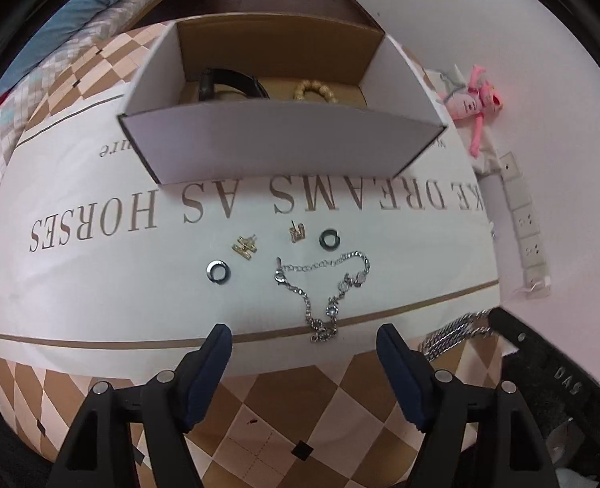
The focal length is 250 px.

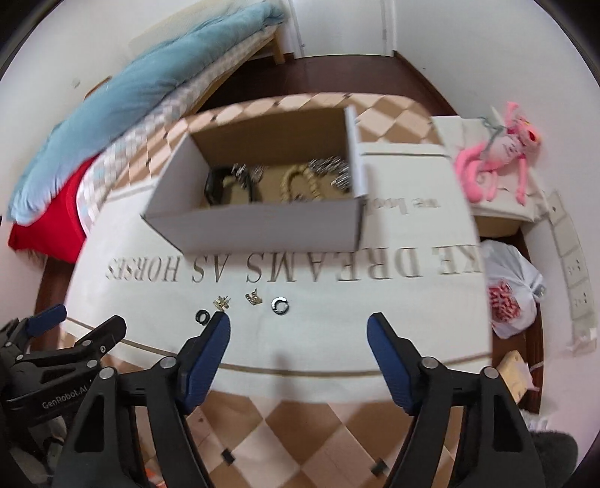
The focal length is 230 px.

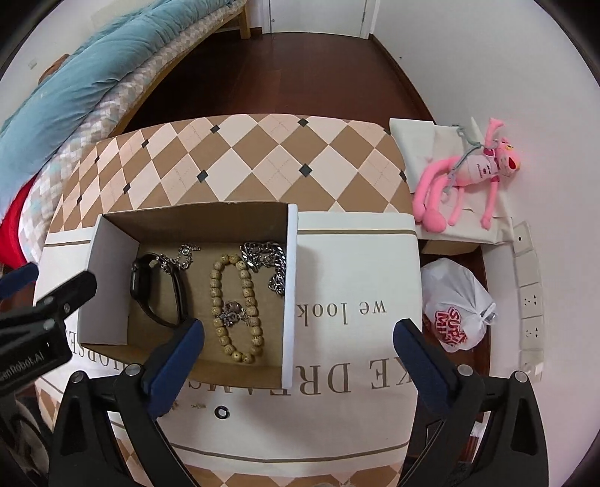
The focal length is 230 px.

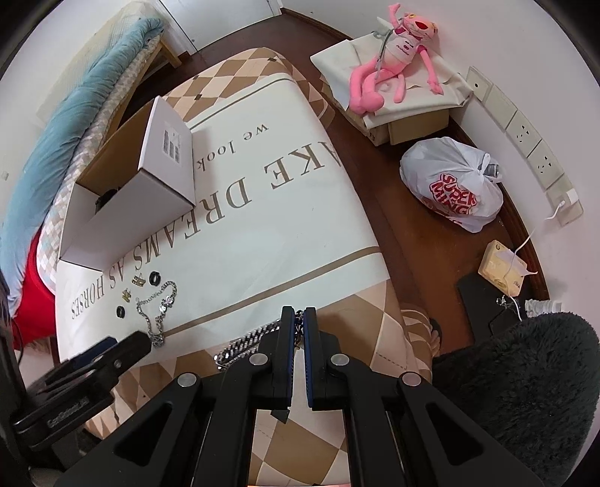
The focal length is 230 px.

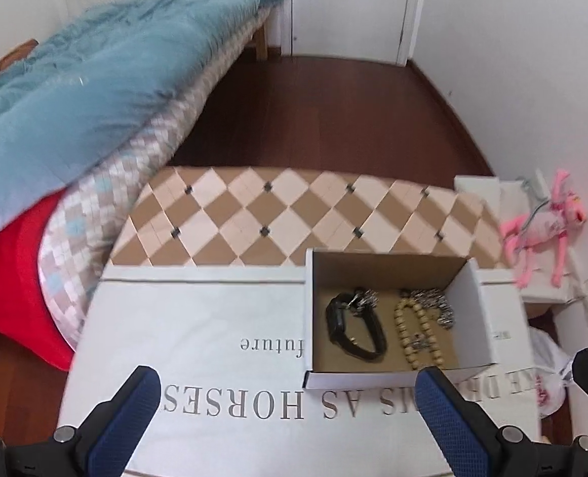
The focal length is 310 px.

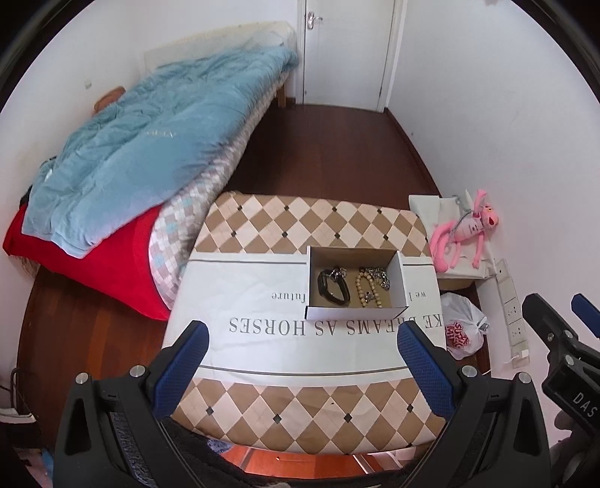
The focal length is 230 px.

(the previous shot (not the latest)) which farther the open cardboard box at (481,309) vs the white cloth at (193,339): the white cloth
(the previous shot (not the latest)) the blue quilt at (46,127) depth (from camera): 0.345 meters
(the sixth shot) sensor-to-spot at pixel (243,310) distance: 0.425 meters
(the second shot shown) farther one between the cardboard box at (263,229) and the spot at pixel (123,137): the spot at pixel (123,137)
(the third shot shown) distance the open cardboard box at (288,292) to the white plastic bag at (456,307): 0.544 meters
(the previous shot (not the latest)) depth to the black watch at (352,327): 0.319 meters
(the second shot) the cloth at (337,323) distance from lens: 0.169 meters
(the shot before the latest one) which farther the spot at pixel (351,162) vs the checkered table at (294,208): the spot at pixel (351,162)
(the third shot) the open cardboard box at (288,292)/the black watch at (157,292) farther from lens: the black watch
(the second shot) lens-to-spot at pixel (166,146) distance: 0.347 meters
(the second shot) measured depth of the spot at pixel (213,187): 0.217 meters
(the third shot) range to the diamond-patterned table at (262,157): 0.252 meters
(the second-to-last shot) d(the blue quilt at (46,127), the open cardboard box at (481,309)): 0.623 meters
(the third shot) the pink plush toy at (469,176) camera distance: 0.500 meters
